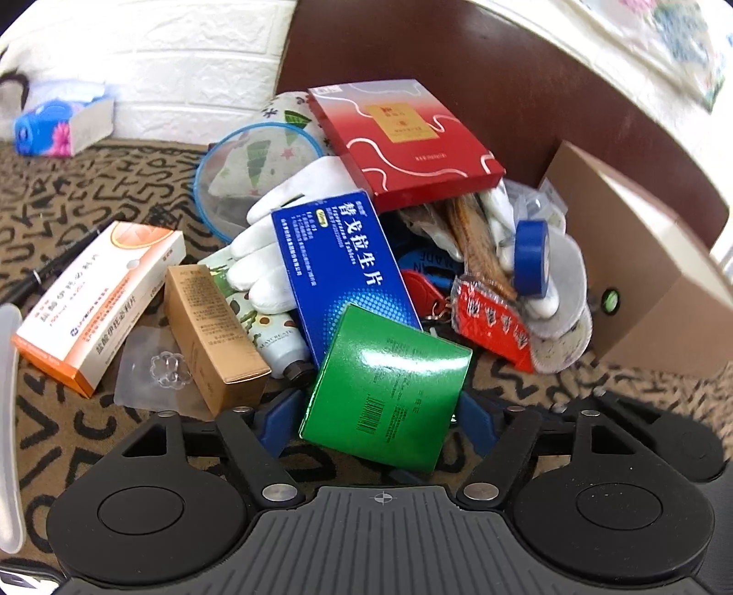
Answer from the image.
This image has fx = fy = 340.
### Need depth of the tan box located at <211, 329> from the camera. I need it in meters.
The depth is 0.142 m.

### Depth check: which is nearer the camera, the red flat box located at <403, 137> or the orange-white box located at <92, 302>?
The closer one is the orange-white box.

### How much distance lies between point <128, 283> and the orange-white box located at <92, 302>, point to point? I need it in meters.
The distance is about 0.024 m.

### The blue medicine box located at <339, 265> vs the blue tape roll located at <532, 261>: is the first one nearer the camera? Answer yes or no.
yes

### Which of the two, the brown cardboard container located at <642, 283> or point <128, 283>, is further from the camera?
The brown cardboard container located at <642, 283> is further.

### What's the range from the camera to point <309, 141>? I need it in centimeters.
Looks like 21.6 cm.

